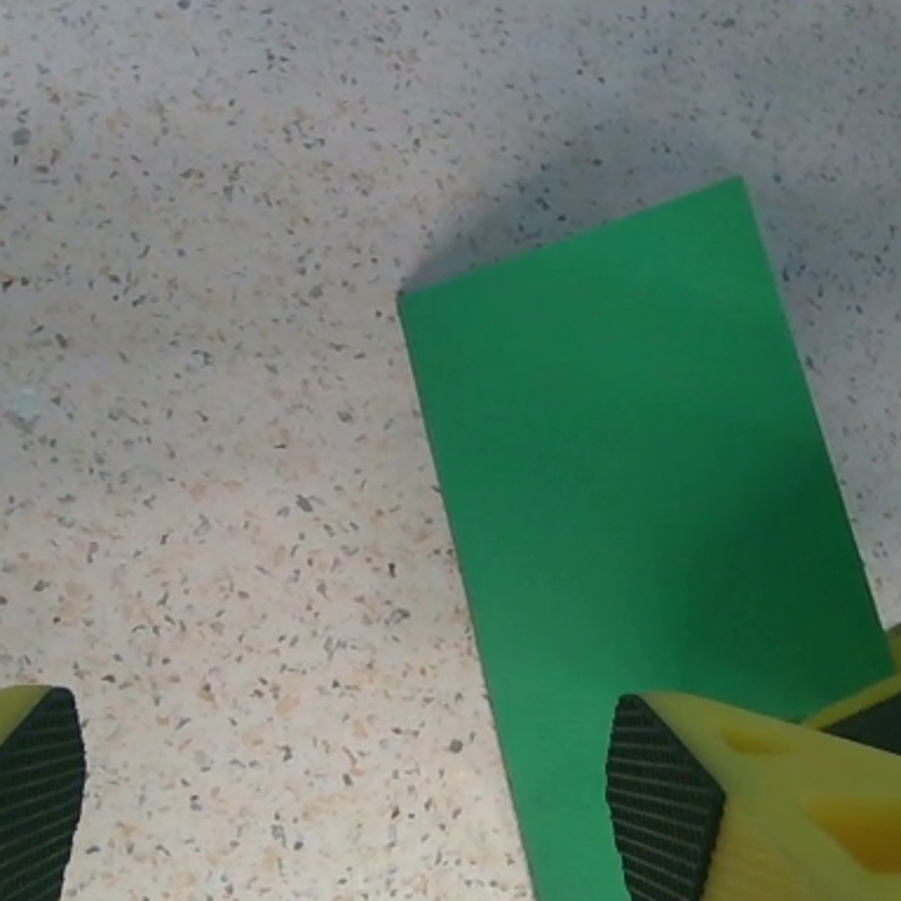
> Would a 60 millimetres advance of the TCP along its approach vector fall short of the green sheet at x=653, y=538? (yes/no)
yes
> Must the jaws be moved left so they line up with the green sheet at x=653, y=538? (yes/no)
no
